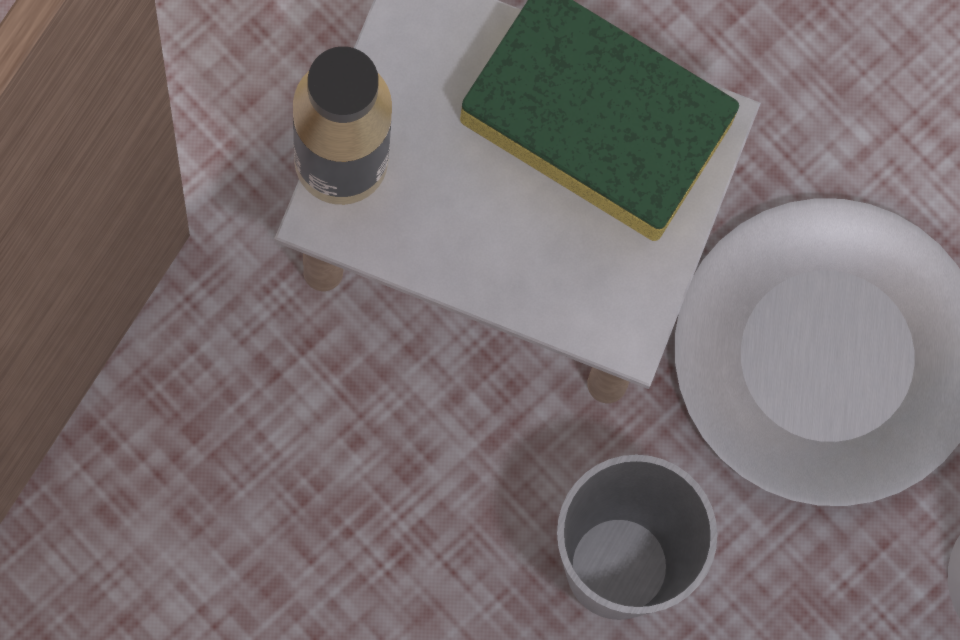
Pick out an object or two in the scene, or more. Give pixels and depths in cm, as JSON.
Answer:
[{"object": "sponge", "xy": [599, 113], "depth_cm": 168.5}, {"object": "bottle", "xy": [342, 127], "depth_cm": 159.3}]

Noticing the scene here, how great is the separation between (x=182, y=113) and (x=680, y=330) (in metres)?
0.263

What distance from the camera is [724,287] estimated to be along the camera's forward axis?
1792 millimetres

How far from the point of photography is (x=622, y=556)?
69.73 inches

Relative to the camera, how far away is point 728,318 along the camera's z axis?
5.879 ft

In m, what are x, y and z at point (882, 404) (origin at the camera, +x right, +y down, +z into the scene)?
(0.193, 0.040, 1.791)

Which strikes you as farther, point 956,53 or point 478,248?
point 956,53

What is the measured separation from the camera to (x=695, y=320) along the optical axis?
5.858 feet

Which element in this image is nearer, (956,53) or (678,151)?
(678,151)

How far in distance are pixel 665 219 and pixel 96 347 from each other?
10.72 inches

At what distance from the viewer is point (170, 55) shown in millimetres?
1816

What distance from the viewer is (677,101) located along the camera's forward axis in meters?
1.687

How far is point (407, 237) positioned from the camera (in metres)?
1.701

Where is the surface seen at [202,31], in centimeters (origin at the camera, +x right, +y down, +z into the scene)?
(-13.5, -14.0, 181.9)

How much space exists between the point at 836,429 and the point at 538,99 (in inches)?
9.17

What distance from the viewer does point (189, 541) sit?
1768 mm

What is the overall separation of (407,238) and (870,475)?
256 millimetres

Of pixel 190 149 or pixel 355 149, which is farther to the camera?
pixel 190 149
